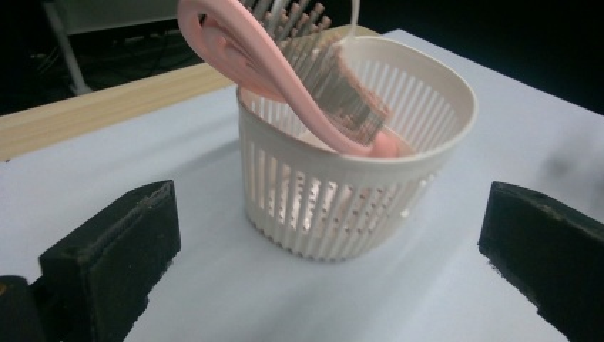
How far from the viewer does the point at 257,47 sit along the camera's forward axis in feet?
0.34

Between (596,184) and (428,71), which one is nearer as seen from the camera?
(428,71)

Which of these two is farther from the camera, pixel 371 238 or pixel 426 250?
pixel 426 250

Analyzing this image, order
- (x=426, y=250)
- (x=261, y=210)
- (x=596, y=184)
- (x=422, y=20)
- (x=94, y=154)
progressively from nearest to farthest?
(x=261, y=210) → (x=426, y=250) → (x=94, y=154) → (x=596, y=184) → (x=422, y=20)

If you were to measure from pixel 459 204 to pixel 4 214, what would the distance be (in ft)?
1.14

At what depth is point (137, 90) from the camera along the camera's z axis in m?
0.36

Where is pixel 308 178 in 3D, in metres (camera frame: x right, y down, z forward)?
(0.003, 0.004, 0.154)

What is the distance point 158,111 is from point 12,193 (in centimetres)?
13.1

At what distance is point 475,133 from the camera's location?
0.36 m

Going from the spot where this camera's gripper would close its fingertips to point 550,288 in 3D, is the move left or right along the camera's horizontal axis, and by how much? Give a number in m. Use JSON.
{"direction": "right", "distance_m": 0.046}

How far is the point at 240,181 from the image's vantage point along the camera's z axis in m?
0.26

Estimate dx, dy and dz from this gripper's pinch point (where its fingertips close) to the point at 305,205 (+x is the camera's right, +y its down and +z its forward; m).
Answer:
(-0.008, 0.012, 0.058)

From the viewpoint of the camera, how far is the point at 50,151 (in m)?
0.25

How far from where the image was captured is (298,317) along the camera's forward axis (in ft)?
0.61

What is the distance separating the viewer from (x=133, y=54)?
5.633 feet

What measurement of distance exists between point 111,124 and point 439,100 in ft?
1.01

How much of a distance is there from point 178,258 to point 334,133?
5.44 inches

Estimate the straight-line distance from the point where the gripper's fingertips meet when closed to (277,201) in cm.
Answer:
7.3

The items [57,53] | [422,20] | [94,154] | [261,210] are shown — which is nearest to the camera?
[261,210]

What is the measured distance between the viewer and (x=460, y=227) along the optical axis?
0.26 m

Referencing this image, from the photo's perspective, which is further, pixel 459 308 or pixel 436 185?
pixel 436 185

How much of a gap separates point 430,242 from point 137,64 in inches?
71.89

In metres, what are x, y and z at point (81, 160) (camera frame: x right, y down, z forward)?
(-0.179, -0.009, 0.250)

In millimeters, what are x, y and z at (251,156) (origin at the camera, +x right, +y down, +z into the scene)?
(-28, -8, 172)

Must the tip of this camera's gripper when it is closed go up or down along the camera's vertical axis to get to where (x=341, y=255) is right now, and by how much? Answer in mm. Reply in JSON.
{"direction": "down", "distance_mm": 49}

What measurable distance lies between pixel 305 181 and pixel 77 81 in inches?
63.54

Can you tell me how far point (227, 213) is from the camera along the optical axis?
233mm
